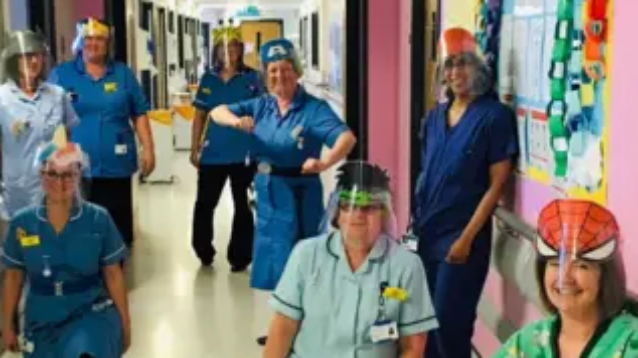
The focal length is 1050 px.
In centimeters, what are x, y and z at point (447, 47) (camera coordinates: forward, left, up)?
(415, -50, 51)

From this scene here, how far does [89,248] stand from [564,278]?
6.28 feet

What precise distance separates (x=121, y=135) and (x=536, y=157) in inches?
107

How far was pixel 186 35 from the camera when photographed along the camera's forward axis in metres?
23.9

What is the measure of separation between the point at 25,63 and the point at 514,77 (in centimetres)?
228

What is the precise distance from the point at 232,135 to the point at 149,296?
1.21 m

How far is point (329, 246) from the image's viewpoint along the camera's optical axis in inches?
125

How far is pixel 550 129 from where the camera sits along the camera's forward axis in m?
3.54

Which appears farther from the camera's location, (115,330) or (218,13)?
(218,13)

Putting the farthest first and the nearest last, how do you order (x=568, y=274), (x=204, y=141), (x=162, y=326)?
(x=204, y=141), (x=162, y=326), (x=568, y=274)

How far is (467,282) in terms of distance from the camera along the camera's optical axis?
391 cm

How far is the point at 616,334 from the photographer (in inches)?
94.1

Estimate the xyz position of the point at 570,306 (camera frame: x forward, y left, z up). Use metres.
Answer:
(2.43, -0.57, -0.29)

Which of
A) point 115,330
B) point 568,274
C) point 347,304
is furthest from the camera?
point 115,330

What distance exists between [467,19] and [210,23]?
2517 cm

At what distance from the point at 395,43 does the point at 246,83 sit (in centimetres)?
167

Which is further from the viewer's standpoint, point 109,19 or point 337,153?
point 109,19

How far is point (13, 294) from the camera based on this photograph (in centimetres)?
370

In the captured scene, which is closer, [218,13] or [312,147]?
[312,147]

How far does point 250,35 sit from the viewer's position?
26805 millimetres

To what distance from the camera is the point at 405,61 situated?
762 cm

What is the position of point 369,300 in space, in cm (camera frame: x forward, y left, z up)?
(309, -15, -36)

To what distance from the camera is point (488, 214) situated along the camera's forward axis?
384 centimetres
